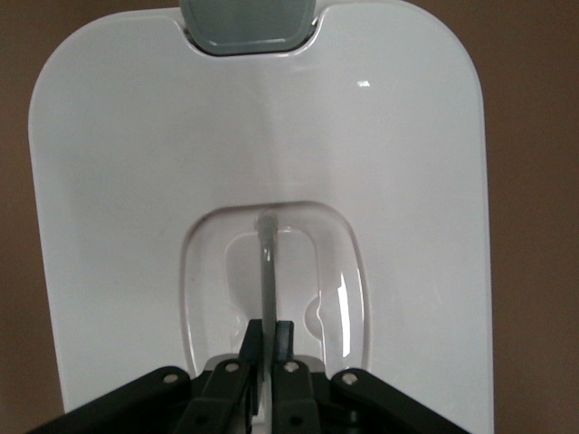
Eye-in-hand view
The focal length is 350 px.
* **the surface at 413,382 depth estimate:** 0.179 metres
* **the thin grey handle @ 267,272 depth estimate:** 0.166 metres
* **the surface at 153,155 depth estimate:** 0.172 metres
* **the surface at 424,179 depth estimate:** 0.172 metres
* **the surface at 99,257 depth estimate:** 0.176 metres
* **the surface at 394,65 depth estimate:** 0.165 metres
